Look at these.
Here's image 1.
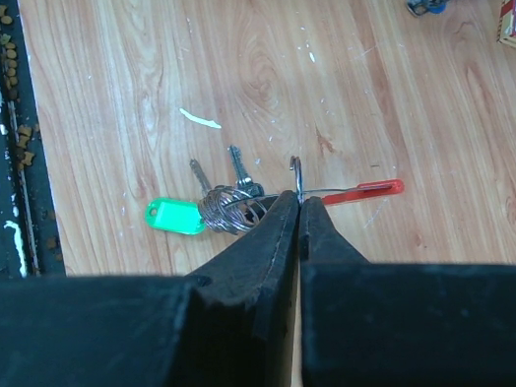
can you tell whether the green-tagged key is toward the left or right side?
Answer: left
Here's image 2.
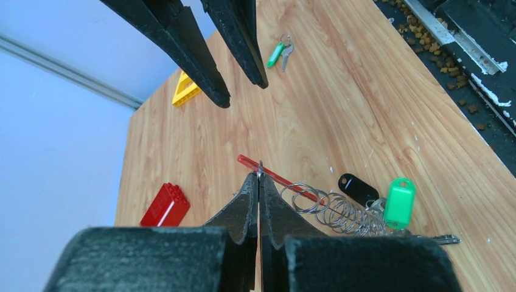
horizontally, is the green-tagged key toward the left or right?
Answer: right
